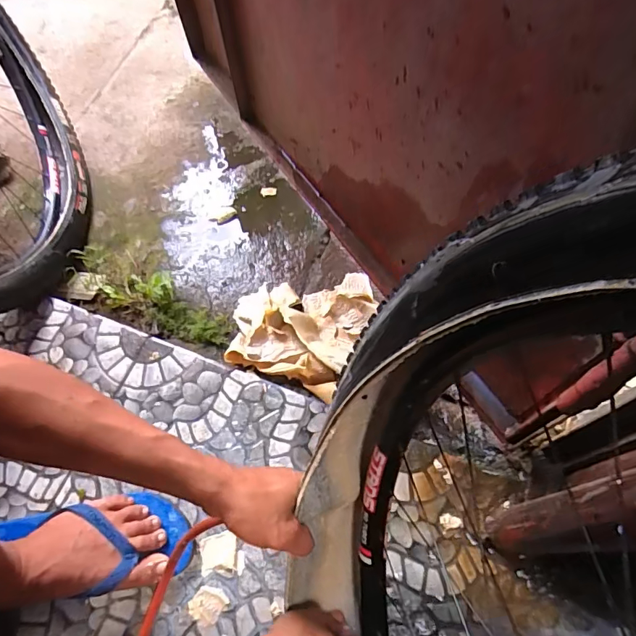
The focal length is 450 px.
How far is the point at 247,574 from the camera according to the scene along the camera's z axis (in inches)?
21.05

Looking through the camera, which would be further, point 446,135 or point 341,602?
point 341,602

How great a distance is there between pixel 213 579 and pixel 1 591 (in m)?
0.218

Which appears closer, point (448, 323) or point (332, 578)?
point (448, 323)

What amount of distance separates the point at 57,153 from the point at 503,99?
34.41 inches

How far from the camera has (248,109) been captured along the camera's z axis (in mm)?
794

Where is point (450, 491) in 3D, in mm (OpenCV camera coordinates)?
(165, 218, 569)

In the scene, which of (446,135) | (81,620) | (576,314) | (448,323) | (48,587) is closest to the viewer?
(576,314)

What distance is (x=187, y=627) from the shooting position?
513mm

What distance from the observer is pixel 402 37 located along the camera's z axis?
0.403 metres

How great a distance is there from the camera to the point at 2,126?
965mm

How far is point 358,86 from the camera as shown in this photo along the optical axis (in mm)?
489

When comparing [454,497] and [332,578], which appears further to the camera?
[454,497]

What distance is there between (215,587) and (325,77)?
2.031 ft

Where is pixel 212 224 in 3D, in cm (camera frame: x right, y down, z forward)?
(-19.0, -16.8, 81.3)

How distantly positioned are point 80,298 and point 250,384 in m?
0.347

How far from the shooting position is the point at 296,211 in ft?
2.671

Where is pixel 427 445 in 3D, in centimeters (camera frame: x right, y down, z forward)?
(14.3, 16.8, 59.7)

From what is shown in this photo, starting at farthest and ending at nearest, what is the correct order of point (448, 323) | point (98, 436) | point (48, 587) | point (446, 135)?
point (48, 587), point (446, 135), point (98, 436), point (448, 323)

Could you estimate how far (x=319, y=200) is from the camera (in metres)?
0.741

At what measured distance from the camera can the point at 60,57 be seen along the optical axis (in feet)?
3.495

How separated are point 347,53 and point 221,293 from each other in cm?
40.1

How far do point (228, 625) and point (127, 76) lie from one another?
1.094 metres
